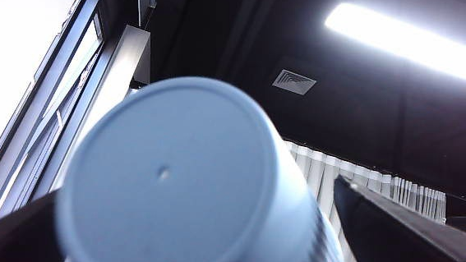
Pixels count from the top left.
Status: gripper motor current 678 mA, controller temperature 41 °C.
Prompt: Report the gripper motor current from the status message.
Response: The gripper motor current is 678 mA.

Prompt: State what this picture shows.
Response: A pale blue, cylindrical object is seen up close from below, in a room with a dark ceiling and a bright window.

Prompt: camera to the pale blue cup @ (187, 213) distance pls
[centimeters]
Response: 8.4

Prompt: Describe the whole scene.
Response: A pale blue, rounded object with a flat circular face fills much of the foreground, with dark blurry shapes at the lower edges. Behind it is a room with a dark ceiling, a bright light fixture and a square vent. There is a bright window on the left and pale, pleated curtain-like material along the back.

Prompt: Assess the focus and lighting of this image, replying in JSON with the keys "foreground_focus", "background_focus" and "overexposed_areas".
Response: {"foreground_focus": "blurry", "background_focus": "sharper than the foreground", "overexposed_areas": ["window", "ceiling light"]}

